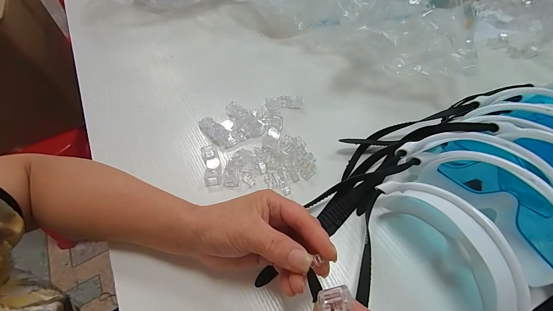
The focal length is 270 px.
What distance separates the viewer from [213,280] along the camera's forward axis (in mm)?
242

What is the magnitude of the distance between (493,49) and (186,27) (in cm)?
57.3

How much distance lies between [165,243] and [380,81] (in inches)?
14.52

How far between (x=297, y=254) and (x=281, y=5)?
1.433ft

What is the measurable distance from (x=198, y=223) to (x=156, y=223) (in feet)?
0.135

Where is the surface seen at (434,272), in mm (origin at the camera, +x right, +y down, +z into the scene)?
(142, 105, 240)

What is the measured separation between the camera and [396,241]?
0.854 ft

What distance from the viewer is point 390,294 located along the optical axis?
0.774ft

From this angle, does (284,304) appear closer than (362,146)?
Yes

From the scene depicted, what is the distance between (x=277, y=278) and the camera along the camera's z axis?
0.241 meters

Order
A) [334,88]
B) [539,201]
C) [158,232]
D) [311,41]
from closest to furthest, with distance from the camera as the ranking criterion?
[158,232] → [539,201] → [334,88] → [311,41]

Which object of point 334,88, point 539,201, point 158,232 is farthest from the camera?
point 334,88

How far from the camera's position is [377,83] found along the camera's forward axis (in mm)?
413

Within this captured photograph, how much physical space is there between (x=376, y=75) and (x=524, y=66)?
255 mm

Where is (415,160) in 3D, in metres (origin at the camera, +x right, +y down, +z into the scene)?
(0.145, 0.005, 0.276)

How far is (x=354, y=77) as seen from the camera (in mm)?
427

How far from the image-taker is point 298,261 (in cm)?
18.1

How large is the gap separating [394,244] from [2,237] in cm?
33.9

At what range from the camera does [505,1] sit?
540 mm

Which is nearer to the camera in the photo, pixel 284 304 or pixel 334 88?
pixel 284 304

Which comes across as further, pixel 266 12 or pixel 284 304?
pixel 266 12

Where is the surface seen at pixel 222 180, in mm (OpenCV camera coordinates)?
(-62, 28, 306)

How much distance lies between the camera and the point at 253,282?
0.241 metres
